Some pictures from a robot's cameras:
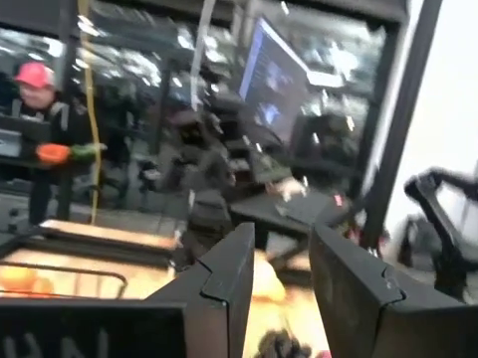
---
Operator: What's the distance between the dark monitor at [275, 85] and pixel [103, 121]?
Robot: 219 cm.
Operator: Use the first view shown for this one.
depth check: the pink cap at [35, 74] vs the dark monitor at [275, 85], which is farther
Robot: The pink cap.
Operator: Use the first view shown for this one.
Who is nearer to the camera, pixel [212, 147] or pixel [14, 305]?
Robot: Pixel [14, 305].
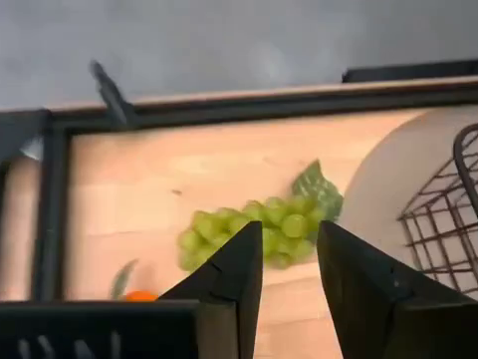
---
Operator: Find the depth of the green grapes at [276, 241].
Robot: 29 cm.
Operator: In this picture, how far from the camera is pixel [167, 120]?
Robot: 33 cm.
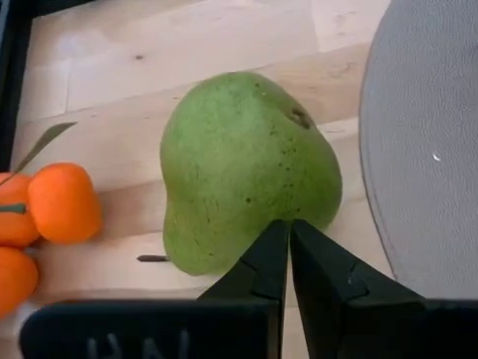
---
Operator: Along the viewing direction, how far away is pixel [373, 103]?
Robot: 19 cm.
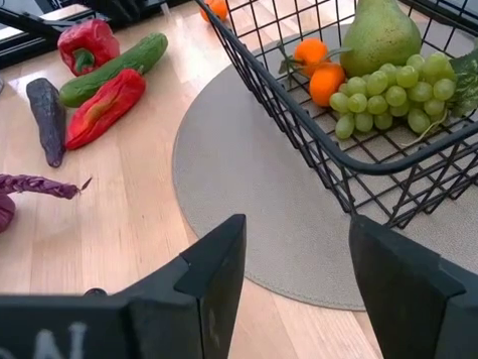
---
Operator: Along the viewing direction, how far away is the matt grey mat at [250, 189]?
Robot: 29 cm.
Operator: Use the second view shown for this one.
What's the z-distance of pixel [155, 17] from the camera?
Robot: 148 cm.
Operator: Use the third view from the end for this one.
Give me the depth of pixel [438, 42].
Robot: 147 cm.
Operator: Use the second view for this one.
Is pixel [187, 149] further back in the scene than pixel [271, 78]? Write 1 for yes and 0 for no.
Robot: 0
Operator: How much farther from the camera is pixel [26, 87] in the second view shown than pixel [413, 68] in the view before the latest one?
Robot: 111 cm.
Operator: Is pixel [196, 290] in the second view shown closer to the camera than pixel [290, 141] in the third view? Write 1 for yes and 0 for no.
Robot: 1
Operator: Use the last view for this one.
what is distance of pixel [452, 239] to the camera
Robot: 21 cm.
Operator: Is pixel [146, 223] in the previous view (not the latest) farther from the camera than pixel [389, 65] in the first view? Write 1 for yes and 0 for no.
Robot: 0
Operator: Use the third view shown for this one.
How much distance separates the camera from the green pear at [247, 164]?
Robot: 12 cm.
